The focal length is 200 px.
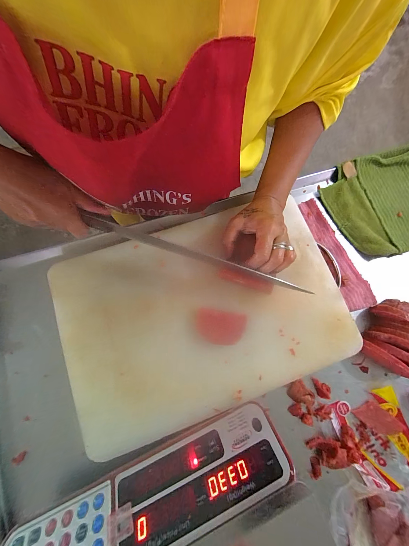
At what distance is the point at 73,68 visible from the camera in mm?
146

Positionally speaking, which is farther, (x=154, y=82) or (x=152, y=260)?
(x=152, y=260)

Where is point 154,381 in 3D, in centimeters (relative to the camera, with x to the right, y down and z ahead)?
(-7.3, 15.9, 30.0)

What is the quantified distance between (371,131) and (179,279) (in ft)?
6.449

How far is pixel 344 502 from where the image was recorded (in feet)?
0.974

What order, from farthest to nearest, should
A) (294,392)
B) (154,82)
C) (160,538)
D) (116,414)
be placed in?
(294,392) → (116,414) → (160,538) → (154,82)

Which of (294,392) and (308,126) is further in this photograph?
(294,392)

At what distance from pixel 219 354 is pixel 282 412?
13.8 cm

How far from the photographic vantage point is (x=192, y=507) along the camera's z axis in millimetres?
224

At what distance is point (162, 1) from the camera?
123 mm

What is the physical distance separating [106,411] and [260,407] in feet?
0.701

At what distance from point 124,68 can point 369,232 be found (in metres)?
0.441

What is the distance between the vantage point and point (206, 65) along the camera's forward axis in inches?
5.66

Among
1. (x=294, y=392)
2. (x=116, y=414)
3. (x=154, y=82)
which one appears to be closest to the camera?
(x=154, y=82)

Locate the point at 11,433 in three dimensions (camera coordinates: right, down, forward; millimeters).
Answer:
(-281, 233, 298)

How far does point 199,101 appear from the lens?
0.163m

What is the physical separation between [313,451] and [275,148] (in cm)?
46.8

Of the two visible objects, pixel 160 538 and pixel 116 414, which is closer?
pixel 160 538

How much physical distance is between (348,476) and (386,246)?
0.370 m

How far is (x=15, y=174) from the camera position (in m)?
0.215

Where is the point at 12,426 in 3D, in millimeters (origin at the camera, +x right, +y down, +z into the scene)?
(-280, 224, 298)

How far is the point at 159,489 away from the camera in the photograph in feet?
0.801

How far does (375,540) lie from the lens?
0.946 ft
